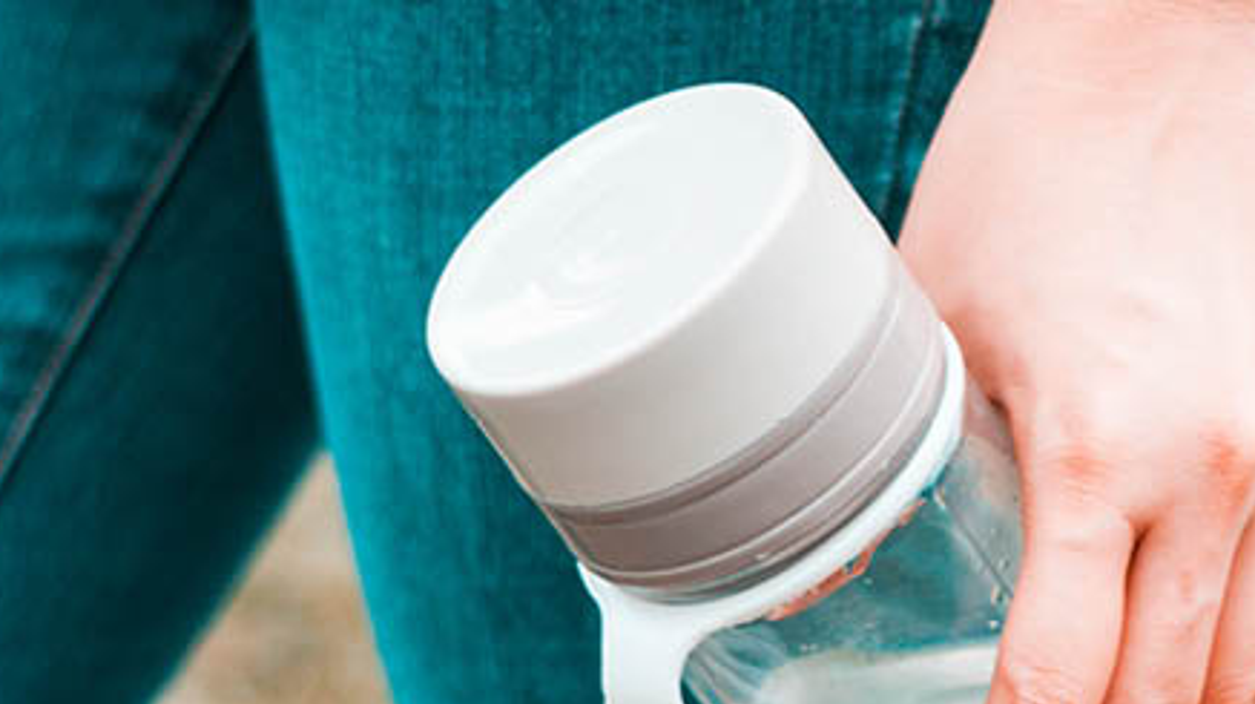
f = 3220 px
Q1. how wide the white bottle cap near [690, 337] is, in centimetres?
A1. 6 centimetres

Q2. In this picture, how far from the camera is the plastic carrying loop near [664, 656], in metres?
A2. 0.47 metres

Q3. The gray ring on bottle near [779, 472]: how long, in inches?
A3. 2 inches

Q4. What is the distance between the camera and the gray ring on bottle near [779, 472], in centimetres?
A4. 45 centimetres

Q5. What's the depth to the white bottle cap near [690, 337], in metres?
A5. 0.44 metres

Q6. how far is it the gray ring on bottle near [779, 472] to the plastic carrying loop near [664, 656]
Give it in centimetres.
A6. 4 centimetres

